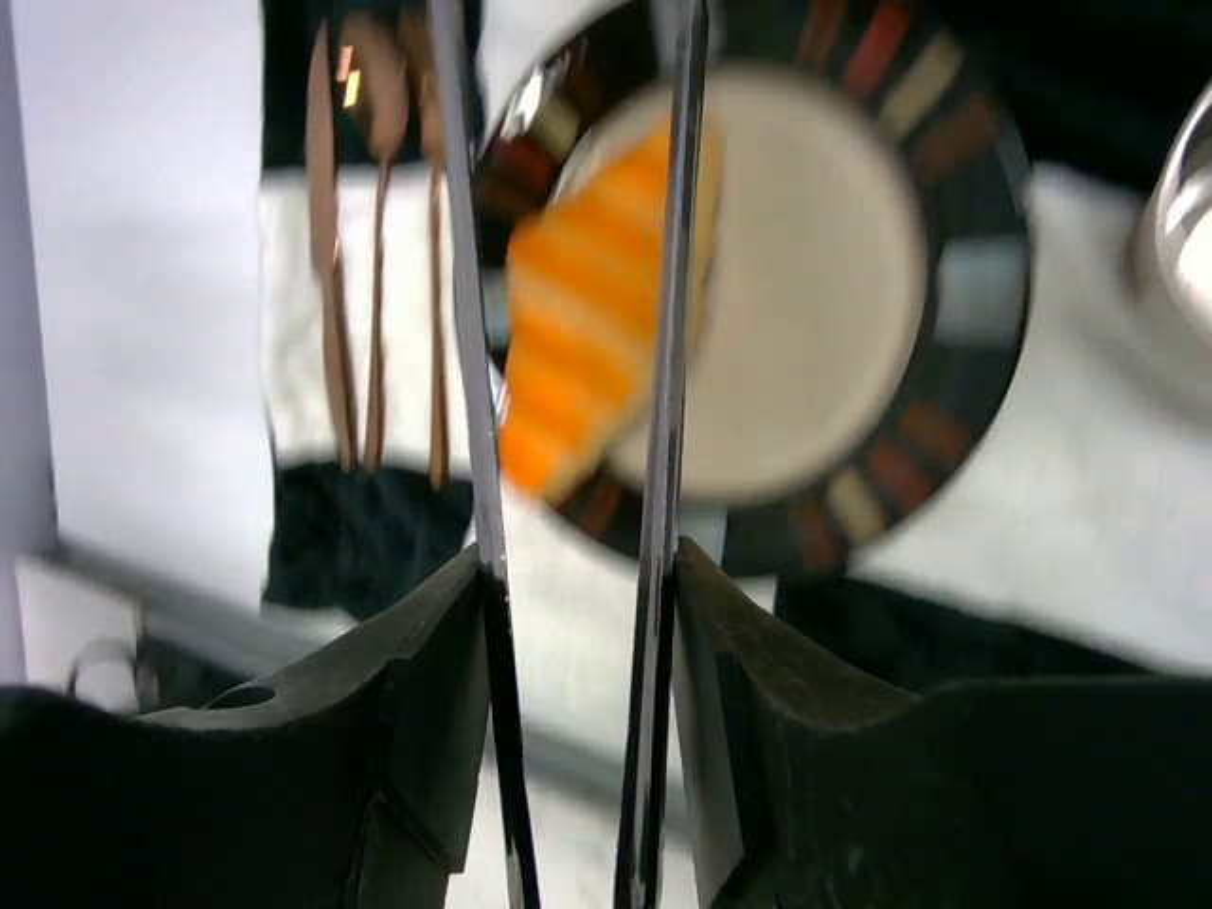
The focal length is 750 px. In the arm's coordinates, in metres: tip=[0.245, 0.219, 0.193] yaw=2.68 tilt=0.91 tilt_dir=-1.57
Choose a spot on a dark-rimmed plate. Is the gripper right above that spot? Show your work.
Dark-rimmed plate: at (947, 303)
Spot straight below the gripper: (796, 478)
Error right in the picture ≈ 0.051 m
Error up in the picture ≈ 0.059 m
Picture right, in the arm's axes = (cos(yaw), sin(yaw)) = (cos(2.68), sin(2.68)) = (-0.895, 0.445)
Picture up, in the arm's axes = (-sin(yaw), cos(yaw)) = (-0.445, -0.895)
Move = error right · picture right + error up · picture up = 0.051 · (-0.895, 0.445) + 0.059 · (-0.445, -0.895) = (-0.072, -0.030) m
New position = tip + move = (0.245, 0.219) + (-0.072, -0.030) = (0.173, 0.189) m
Distance to move = √((-0.072)² + (-0.030)²) = 0.078 m
Lined up (within 0.02 m)? 0.078 ≥ 0.02, so no
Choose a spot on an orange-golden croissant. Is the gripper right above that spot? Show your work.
Orange-golden croissant: at (578, 351)
Spot straight below the gripper: (796, 478)
Error right in the picture ≈ -0.065 m
Error up in the picture ≈ 0.047 m
Picture right, in the arm's axes = (cos(yaw), sin(yaw)) = (cos(2.68), sin(2.68)) = (-0.895, 0.445)
Picture up, in the arm's axes = (-sin(yaw), cos(yaw)) = (-0.445, -0.895)
Move = error right · picture right + error up · picture up = -0.065 · (-0.895, 0.445) + 0.047 · (-0.445, -0.895) = (0.037, -0.071) m
New position = tip + move = (0.245, 0.219) + (0.037, -0.071) = (0.282, 0.148) m
Distance to move = √(0.037² + (-0.071)²) = 0.080 m
Lined up (within 0.02 m)? 0.080 ≥ 0.02, so no
